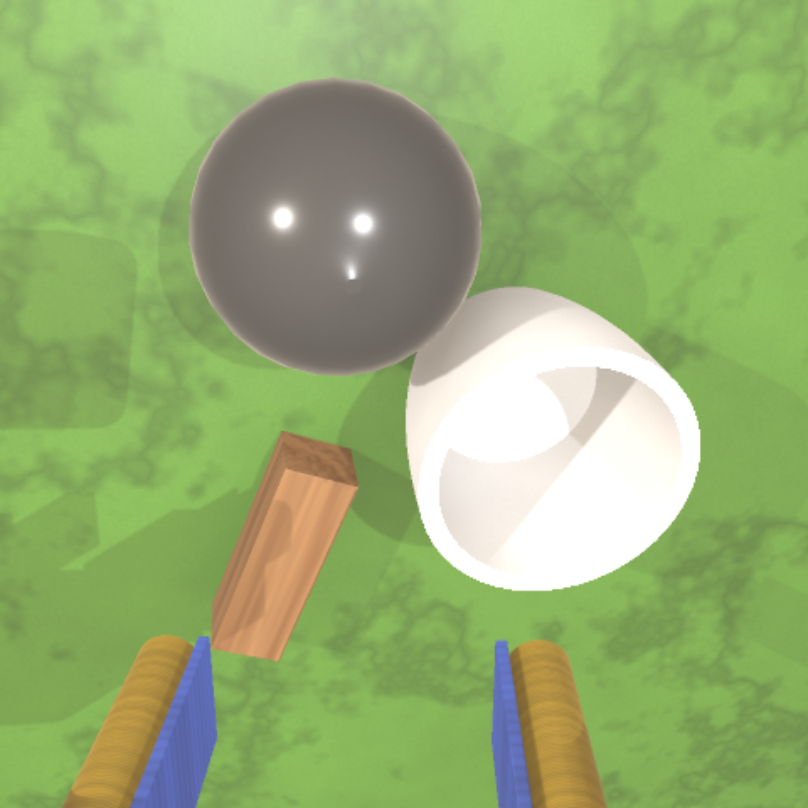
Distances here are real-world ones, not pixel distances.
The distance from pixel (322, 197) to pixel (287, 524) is 97 mm.
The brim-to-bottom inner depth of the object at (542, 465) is 40 mm.
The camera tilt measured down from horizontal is 59°.
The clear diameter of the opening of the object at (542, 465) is 53 mm.
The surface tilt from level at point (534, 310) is 83°.
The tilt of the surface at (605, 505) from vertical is 4°.
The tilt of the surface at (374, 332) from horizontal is 23°.
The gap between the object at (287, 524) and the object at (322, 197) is 35 mm.
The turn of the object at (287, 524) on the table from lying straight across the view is 67°.
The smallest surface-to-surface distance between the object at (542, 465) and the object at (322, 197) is 8 mm.
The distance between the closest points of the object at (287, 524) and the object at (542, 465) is 15 mm.
